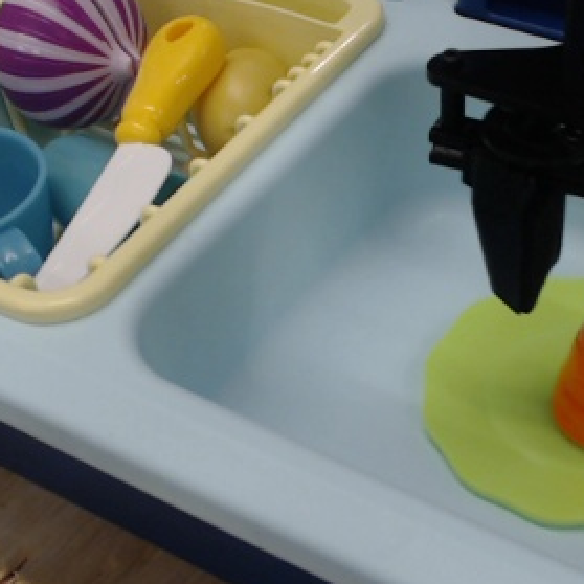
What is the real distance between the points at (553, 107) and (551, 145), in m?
0.02
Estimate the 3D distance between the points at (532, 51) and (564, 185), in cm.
3.4
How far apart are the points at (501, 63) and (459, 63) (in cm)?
1.0
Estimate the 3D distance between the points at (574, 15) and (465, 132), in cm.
5.4
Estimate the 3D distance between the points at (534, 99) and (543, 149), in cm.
1.9
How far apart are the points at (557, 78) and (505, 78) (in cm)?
1.3
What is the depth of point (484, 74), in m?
0.31
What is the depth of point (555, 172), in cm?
31.8
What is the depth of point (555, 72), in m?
0.31
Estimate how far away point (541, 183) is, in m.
0.32
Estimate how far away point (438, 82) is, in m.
0.31
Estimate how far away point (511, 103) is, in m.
0.30
